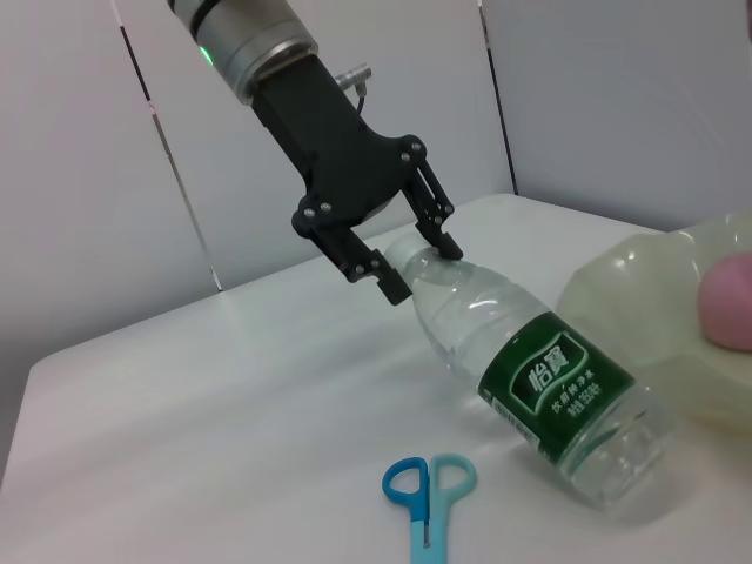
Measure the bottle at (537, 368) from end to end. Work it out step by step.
True size ≈ 18.9 cm
Endpoints: (400, 238), (647, 473)
Size in pixels = √((647 - 400)² + (473 - 238)²) = 341 px
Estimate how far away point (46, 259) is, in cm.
78.8
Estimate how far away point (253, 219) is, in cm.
84.9
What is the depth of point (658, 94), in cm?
63.5
